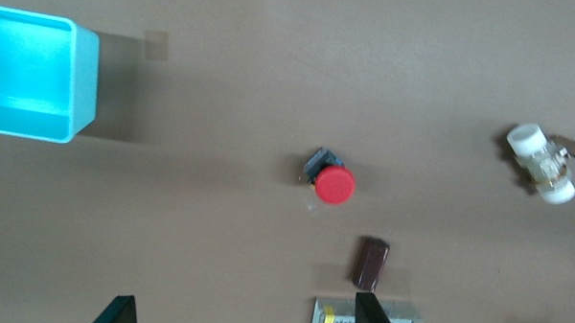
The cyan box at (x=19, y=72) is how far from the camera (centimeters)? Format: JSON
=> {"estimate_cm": 37.9}
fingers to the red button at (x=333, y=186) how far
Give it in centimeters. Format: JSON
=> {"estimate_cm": 20.7}
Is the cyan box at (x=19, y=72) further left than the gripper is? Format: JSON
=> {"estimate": true}
